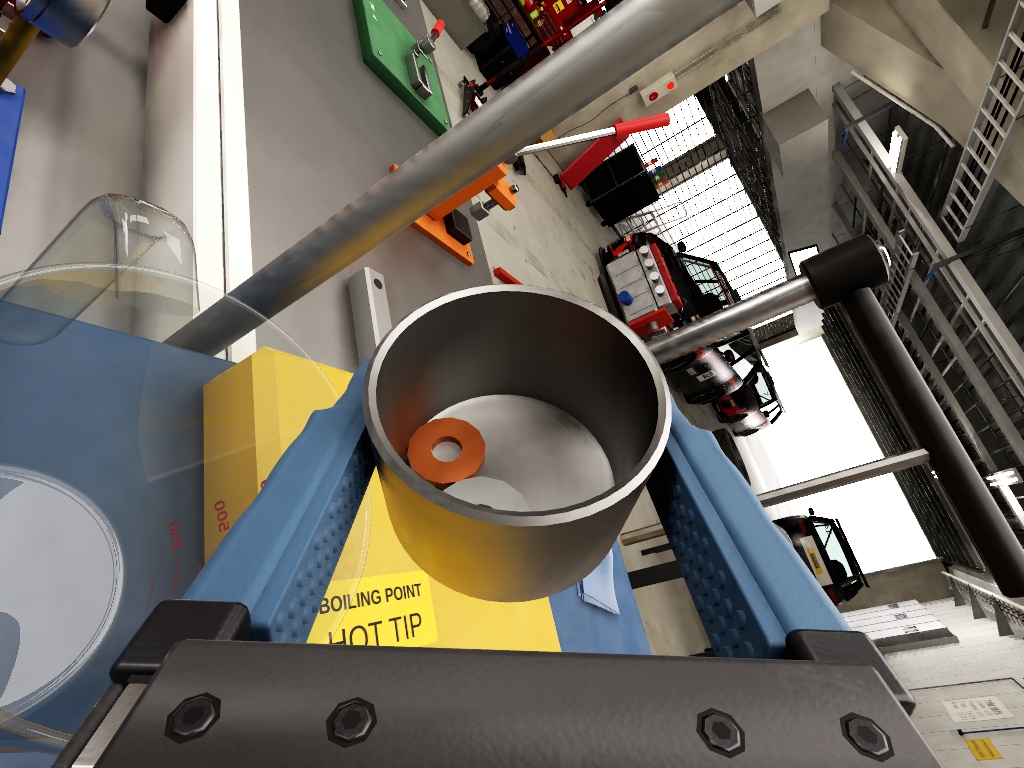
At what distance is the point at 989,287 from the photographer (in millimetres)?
7529

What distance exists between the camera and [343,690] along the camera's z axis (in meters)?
0.054

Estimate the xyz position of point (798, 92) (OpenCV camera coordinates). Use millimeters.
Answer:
(4164, -4237, 7577)

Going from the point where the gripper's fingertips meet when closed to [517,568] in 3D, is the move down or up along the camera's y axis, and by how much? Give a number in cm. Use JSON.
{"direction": "down", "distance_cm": 4.1}

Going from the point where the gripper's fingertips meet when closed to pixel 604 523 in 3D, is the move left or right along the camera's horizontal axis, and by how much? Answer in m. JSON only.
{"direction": "right", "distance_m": 0.020}

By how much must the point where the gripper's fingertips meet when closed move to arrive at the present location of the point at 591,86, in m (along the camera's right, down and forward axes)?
(0.037, -0.138, 0.073)

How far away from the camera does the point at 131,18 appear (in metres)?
0.579

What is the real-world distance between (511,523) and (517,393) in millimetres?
82

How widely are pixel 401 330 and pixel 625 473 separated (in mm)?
73

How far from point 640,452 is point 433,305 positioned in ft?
0.215

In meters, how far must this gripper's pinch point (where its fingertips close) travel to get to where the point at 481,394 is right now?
0.014

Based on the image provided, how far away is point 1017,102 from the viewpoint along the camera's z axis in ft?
15.012

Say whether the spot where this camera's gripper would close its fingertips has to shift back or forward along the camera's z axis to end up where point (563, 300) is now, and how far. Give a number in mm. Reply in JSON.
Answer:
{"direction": "back", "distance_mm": 25}

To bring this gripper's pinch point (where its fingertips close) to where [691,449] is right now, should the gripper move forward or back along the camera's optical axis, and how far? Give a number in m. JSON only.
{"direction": "back", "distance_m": 0.046}

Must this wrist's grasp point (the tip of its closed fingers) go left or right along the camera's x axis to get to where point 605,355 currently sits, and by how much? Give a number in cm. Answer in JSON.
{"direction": "right", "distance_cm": 2.6}

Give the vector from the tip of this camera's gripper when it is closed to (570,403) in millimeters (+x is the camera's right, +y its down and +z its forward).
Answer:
(19, 6, 3)

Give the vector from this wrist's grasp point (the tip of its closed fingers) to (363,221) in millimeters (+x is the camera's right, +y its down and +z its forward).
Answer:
(-83, -92, 123)

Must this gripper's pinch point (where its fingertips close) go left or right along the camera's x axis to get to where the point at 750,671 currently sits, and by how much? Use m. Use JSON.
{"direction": "right", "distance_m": 0.027}

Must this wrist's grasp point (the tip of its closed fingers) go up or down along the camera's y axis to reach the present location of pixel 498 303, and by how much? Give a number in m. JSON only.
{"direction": "up", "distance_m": 0.023}

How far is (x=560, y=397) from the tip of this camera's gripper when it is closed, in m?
0.017
